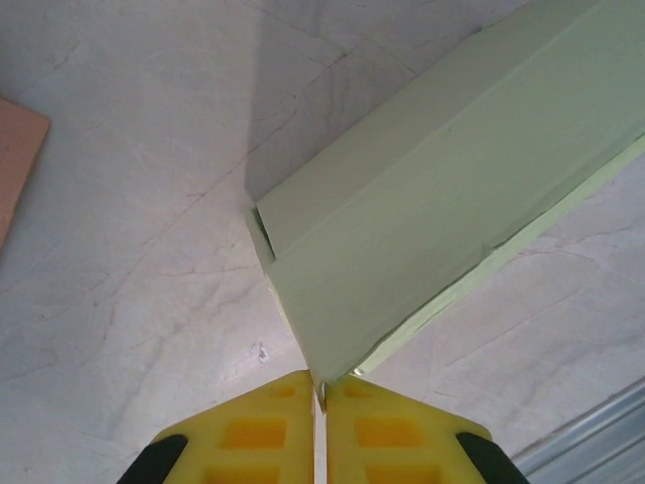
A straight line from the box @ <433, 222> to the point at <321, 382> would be 2 inches long.
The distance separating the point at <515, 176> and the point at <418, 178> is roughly 1 inch.
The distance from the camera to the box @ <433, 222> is 4 inches.
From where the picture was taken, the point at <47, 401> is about 8 inches away.
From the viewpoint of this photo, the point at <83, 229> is 7 inches away.
